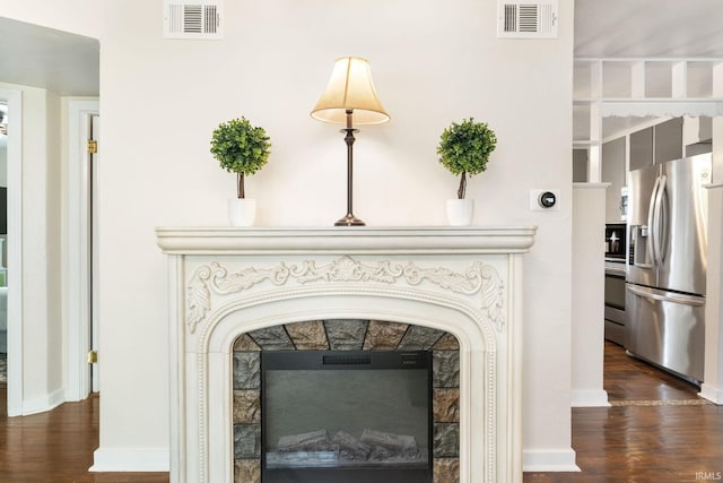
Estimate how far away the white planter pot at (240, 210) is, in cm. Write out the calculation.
Edges: (227, 211), (256, 211)
Real size ≈ 12.9 cm
Apparent size = 256 − 227 = 29 px
Focal length ≈ 450 px
Distance from the camera = focal length × real size ÷ apparent size = 450 × 12.9 ÷ 29 = 200.2 cm
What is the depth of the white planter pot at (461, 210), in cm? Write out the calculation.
Edges: (459, 198), (459, 226)
Real size ≈ 12.6 cm
Apparent size = 226 − 198 = 28 px
Distance from the camera = focal length × real size ÷ apparent size = 450 × 12.6 ÷ 28 = 202.5 cm
